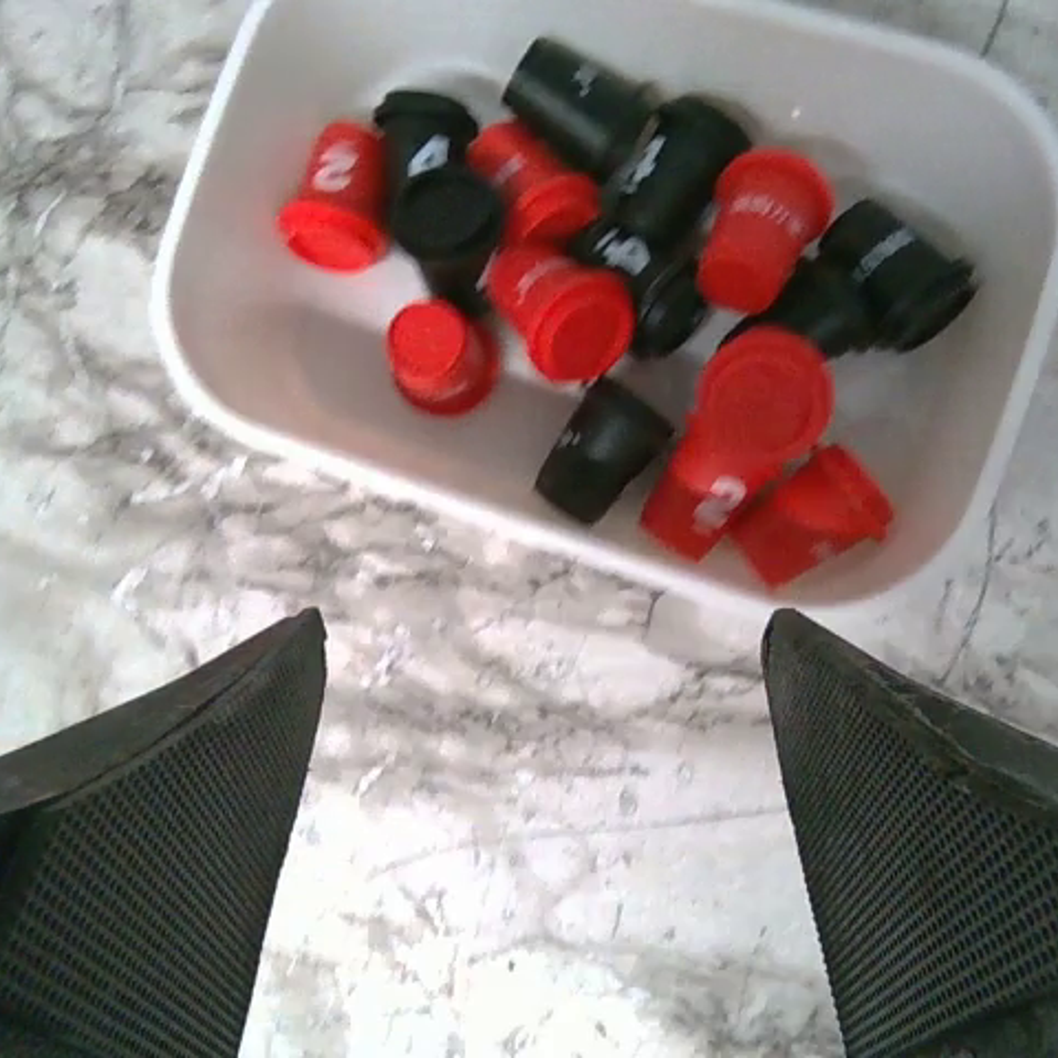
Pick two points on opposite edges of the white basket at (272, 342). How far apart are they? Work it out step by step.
Physical size: about 24.5 cm
Opposite edges: (205, 118), (1031, 394)
Size in the image = sqrt((1031 - 205)^2 + (394 - 118)^2) = 871 px
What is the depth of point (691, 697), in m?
0.292
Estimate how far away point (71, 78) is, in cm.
33.2
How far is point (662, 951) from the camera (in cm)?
28.8
